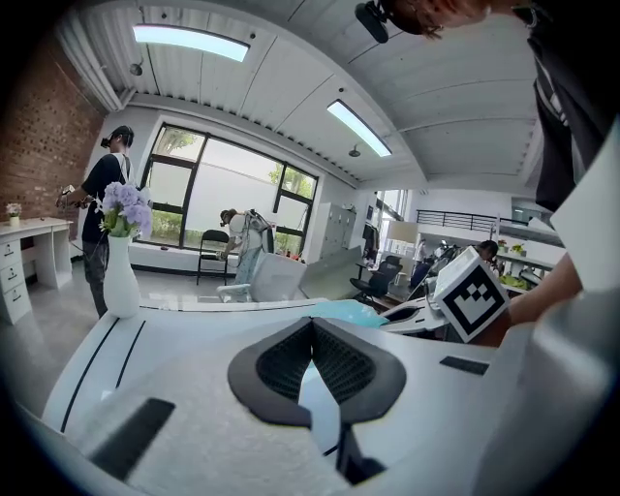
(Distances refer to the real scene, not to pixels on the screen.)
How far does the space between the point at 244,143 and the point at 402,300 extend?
4391 millimetres

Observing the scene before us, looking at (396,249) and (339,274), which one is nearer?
(339,274)

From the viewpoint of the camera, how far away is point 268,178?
2.930 m

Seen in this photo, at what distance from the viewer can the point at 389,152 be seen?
5.903 feet

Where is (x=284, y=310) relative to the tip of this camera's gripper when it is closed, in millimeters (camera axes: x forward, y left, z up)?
(402, 98, -190)

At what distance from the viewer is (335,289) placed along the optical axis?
8.859 feet

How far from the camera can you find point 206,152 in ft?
6.999

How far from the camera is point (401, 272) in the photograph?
11.689 feet

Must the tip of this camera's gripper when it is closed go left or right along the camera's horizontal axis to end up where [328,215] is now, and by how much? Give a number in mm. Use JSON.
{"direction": "right", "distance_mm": 422}

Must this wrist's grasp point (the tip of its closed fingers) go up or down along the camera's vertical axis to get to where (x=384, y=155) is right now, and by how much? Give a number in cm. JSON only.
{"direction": "up", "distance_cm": 143.1}

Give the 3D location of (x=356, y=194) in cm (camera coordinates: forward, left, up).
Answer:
(409.5, -139.7, 149.8)

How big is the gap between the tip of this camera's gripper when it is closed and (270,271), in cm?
112.4

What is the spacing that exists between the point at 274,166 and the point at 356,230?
255.7 centimetres

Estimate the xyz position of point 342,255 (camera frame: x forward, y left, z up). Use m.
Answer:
(3.365, -0.788, -0.244)

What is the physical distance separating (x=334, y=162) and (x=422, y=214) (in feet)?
19.694

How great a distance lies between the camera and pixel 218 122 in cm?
185.3

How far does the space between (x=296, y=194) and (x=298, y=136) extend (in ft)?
4.238

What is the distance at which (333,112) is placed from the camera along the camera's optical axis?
1333 mm

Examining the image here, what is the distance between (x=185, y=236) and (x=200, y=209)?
1.857 ft

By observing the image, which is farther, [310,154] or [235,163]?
[310,154]

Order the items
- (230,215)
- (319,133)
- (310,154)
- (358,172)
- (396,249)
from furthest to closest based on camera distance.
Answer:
(396,249) → (358,172) → (310,154) → (319,133) → (230,215)

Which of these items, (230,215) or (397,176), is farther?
(397,176)

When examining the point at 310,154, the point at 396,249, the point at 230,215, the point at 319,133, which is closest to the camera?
the point at 230,215

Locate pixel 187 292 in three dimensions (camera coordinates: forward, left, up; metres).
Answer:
(1.662, 1.699, -0.665)

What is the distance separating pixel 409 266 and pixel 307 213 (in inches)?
128.05

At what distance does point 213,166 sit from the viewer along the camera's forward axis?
2.270 metres

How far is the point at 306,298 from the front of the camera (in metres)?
2.447
